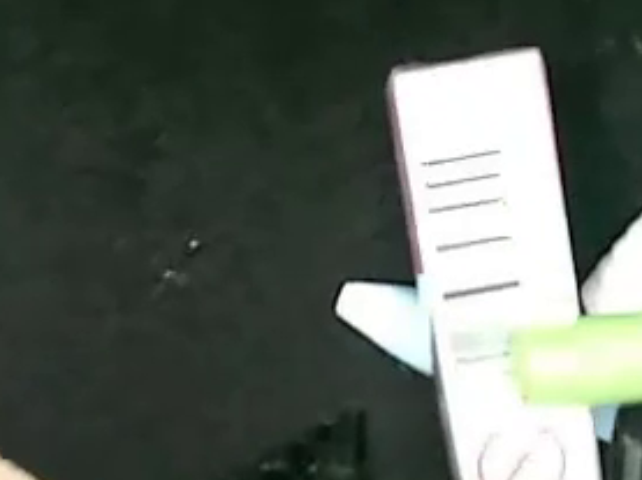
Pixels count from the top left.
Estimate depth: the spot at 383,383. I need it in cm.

14.5 centimetres

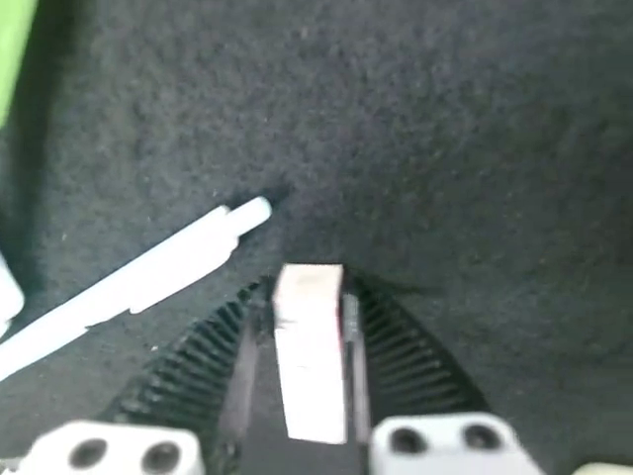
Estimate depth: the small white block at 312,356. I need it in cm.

12.7 centimetres

